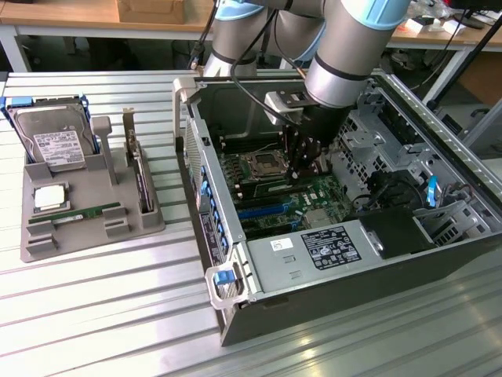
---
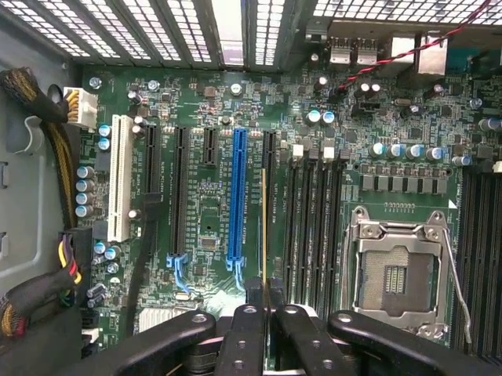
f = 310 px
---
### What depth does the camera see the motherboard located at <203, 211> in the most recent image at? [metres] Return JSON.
{"value_m": 0.222}

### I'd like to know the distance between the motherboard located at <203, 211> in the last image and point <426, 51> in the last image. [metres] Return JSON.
{"value_m": 0.178}

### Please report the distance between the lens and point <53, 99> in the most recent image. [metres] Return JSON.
{"value_m": 0.202}

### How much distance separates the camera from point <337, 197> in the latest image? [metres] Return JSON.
{"value_m": 0.218}

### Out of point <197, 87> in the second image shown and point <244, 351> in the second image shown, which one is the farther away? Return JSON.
{"value": "point <197, 87> in the second image shown"}

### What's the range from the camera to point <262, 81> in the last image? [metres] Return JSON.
{"value_m": 0.219}

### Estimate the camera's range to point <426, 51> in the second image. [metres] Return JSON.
{"value_m": 0.189}

